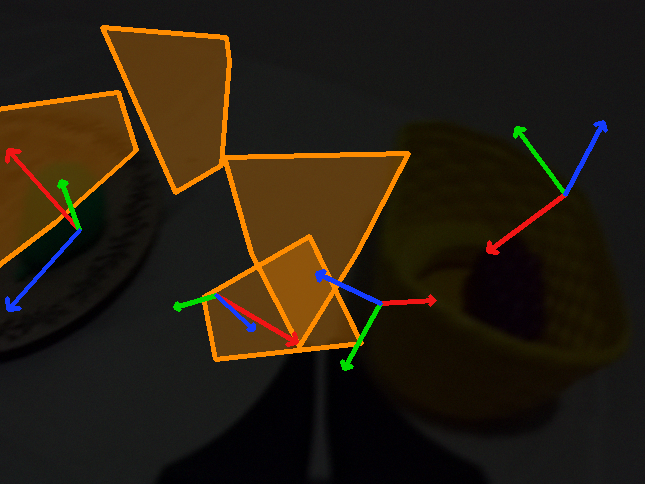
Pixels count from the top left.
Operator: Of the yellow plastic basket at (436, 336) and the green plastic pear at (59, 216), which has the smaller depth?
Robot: yellow plastic basket
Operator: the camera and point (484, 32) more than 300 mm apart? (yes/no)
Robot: Yes
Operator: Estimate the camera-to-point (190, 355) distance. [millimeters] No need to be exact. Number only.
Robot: 311
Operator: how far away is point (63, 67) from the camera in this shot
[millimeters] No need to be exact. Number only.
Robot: 537
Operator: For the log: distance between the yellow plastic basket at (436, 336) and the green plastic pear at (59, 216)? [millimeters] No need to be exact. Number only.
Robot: 252
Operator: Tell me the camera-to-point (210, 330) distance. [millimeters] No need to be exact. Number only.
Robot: 330
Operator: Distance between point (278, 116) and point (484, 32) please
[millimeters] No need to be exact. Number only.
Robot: 281
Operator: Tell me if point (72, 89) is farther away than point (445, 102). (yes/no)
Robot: No
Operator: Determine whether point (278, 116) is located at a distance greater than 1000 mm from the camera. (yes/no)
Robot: No
